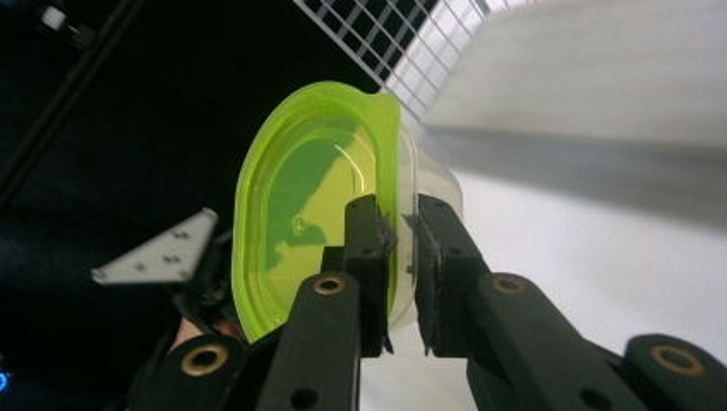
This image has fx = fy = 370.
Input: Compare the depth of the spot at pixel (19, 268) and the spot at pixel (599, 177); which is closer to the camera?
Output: spot at pixel (599, 177)
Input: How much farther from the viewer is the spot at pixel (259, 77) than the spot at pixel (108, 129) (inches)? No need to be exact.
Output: 7
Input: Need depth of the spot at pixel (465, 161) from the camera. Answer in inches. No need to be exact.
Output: 14
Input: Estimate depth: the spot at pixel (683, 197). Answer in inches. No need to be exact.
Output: 8
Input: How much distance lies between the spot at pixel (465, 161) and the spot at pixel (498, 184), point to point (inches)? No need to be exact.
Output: 2
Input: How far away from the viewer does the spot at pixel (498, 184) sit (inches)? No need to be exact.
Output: 12
